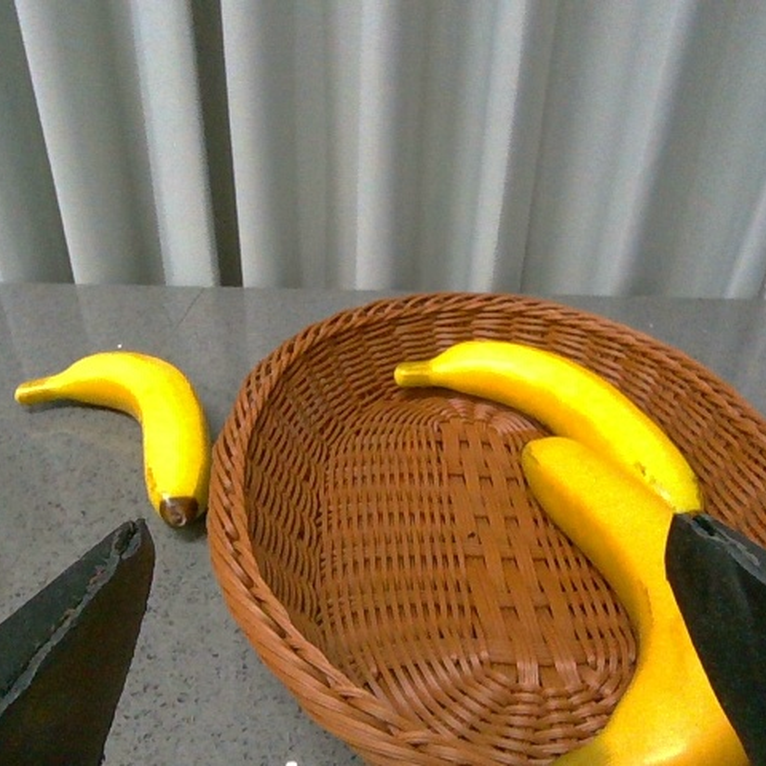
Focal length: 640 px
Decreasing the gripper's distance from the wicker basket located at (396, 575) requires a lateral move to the right.
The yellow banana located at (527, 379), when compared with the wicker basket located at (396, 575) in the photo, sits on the right.
